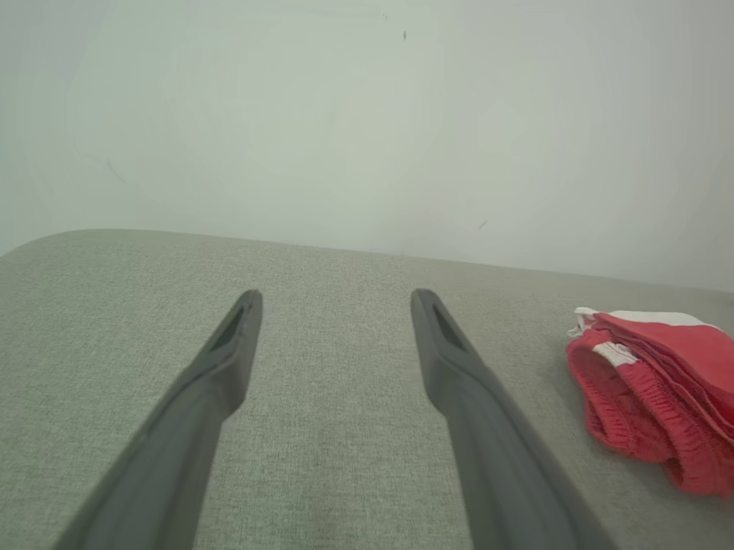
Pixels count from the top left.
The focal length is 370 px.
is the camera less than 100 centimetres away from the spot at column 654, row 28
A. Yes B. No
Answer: A
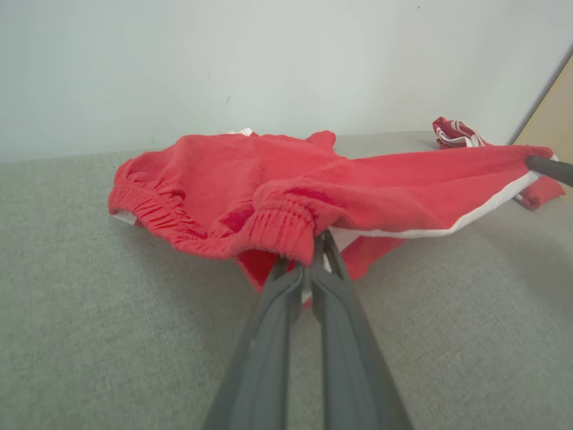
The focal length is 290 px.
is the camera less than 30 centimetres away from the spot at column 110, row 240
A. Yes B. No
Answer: A
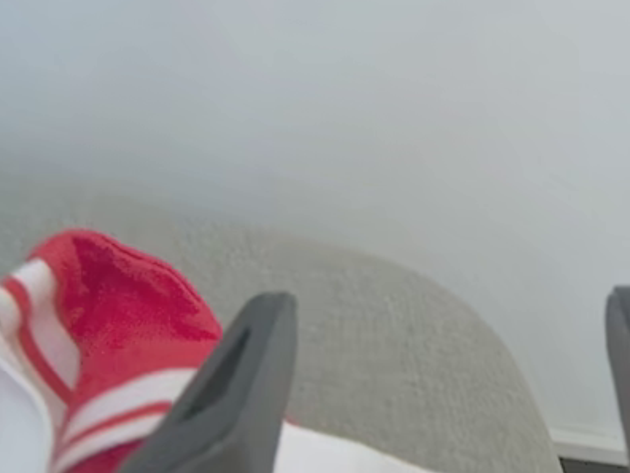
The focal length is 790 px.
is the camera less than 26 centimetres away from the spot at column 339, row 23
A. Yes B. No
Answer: B
